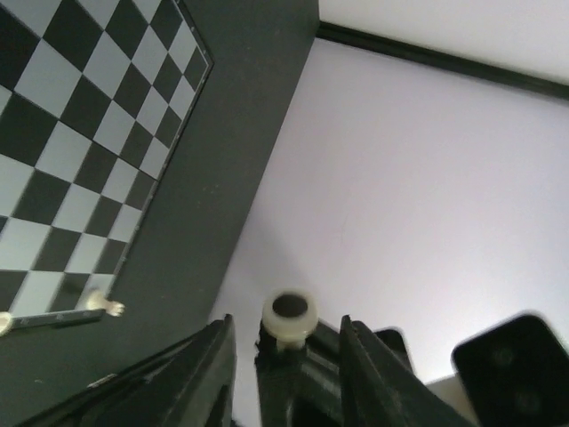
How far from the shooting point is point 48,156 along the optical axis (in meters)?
0.210

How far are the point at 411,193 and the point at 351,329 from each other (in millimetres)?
714

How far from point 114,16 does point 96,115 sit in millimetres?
64

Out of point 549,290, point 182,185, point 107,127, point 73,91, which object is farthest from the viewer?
point 549,290

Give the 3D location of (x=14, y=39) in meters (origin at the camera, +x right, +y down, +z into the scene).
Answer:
(-0.134, -0.087, 0.170)

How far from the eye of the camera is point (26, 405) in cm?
29.1

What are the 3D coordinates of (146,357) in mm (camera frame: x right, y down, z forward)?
(-197, 199, 488)

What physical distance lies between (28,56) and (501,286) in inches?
31.62

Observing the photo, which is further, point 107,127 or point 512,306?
point 512,306

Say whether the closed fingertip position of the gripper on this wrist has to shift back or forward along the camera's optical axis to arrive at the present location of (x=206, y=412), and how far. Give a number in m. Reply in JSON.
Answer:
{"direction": "back", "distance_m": 0.021}

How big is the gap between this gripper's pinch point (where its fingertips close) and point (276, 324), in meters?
0.005

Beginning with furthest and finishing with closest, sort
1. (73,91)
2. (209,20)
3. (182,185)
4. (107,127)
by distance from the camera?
(182,185) → (209,20) → (107,127) → (73,91)

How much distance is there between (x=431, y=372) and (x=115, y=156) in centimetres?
70.1

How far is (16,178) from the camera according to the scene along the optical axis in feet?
0.641

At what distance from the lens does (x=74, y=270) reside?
266mm

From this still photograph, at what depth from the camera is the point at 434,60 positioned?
29.72 inches

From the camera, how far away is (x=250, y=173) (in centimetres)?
65.5

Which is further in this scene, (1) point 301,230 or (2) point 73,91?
(1) point 301,230

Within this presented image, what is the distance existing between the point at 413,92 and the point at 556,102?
0.958 feet

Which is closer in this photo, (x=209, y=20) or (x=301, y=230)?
(x=209, y=20)

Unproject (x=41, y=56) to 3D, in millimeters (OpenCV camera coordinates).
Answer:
(-132, -86, 185)

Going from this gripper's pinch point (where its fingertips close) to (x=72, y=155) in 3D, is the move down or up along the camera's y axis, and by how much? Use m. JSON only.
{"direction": "up", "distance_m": 0.073}

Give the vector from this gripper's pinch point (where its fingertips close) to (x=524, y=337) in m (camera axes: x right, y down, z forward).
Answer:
(0.095, 0.016, 0.043)

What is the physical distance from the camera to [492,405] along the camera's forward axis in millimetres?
136

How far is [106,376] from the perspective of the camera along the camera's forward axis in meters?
0.400

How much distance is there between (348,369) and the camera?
83 mm

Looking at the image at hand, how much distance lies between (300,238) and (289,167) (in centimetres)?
16.2
